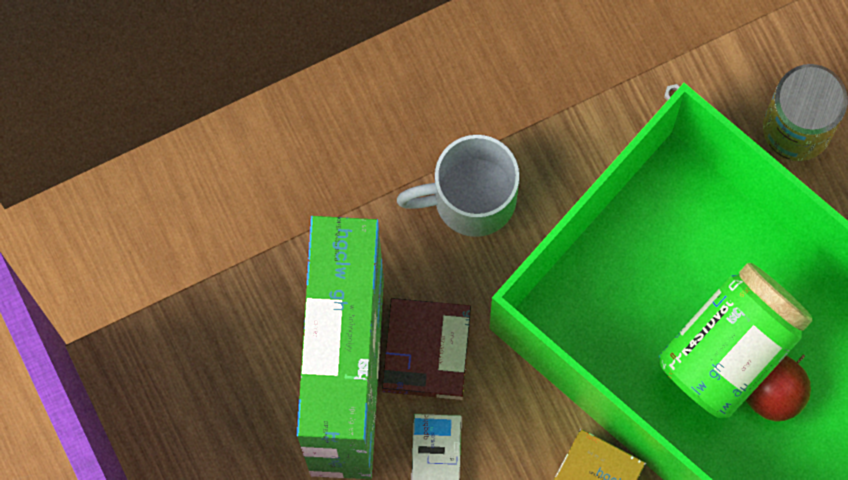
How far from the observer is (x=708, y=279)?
307.0 cm

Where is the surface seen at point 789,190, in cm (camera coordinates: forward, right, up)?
(294.7, 32.8, 4.4)

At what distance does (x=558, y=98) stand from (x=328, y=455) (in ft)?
3.26

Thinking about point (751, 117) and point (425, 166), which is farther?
point (425, 166)

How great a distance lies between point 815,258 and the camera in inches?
120.98

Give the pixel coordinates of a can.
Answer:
(804, 112)

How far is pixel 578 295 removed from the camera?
306.8 centimetres

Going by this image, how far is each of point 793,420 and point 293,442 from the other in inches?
18.26

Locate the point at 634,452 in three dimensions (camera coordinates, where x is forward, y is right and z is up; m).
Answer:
(3.031, 0.194, -0.196)

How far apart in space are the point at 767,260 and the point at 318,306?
1.666 ft

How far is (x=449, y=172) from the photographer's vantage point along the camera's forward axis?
10.135 feet

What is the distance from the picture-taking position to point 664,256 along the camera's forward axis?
10.086 feet

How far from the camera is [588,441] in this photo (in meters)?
2.98

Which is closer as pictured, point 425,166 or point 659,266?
point 659,266

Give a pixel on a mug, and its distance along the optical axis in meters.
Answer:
(470, 186), 3.087 meters

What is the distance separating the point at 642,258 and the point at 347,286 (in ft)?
1.31

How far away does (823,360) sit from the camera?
3055 millimetres

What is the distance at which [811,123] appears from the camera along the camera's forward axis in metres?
2.98
